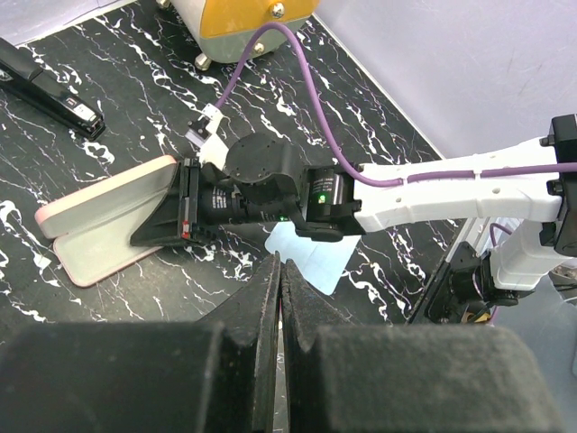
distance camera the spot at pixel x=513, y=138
71.0cm
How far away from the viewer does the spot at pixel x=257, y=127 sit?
60.0cm
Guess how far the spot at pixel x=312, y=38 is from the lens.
72.5cm
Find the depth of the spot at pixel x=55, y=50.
49.7cm
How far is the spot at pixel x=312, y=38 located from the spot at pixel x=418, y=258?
49.0cm
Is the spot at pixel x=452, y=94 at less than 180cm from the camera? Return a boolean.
true
